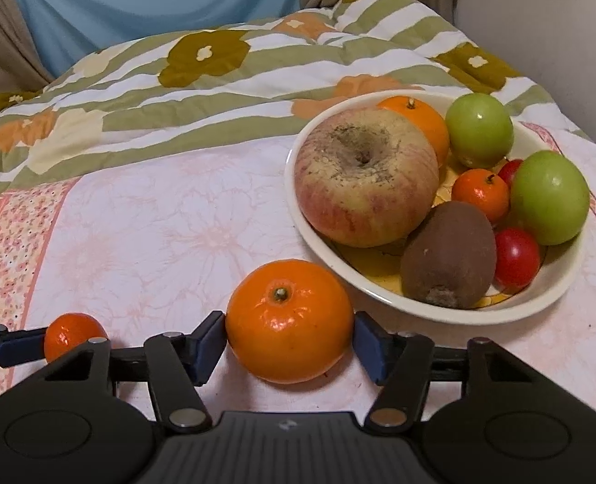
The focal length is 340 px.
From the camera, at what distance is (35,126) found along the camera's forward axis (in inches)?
27.93

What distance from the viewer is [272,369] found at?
0.437 feet

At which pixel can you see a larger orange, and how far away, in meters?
[289,320], 0.135 meters

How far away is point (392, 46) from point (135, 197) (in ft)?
2.311

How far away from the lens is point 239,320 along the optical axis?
0.135 metres

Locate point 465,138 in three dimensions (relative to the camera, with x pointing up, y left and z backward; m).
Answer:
(0.069, -0.112, -0.203)

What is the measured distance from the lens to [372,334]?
0.369ft

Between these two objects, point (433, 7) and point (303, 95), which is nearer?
point (303, 95)

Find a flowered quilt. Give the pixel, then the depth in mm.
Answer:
(190, 75), 738 mm

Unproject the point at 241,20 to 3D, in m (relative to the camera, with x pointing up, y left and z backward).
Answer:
(0.909, 0.225, -1.182)

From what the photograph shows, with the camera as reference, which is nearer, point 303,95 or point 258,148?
point 258,148

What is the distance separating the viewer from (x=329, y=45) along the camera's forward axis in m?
0.735

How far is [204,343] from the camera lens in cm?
11.1

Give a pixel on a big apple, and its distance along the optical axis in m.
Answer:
[366,185], 0.142 m

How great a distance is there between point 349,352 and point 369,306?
28 millimetres

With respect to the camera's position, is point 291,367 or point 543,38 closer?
point 291,367

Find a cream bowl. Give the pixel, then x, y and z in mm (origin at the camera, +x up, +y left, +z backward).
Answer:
(433, 309), at (-29, -59, -138)

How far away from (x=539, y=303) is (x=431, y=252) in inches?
2.44

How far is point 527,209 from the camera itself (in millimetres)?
155

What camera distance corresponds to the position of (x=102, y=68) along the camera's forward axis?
0.878 metres

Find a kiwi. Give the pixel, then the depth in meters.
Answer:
(449,261), 0.146 meters

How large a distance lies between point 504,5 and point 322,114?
1095mm
